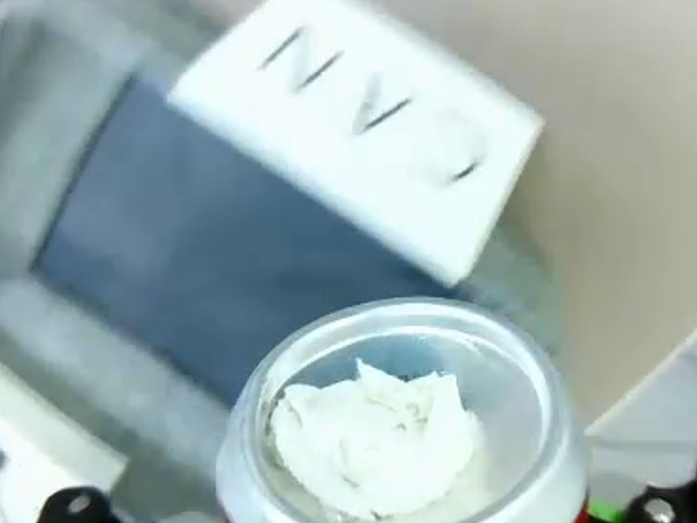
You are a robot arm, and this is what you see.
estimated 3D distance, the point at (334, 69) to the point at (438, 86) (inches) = 1.8
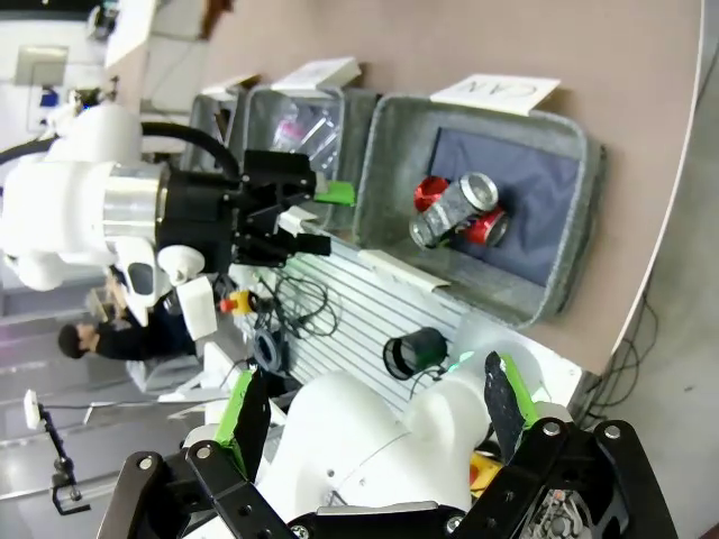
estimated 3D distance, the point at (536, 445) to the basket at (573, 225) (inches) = 13.3
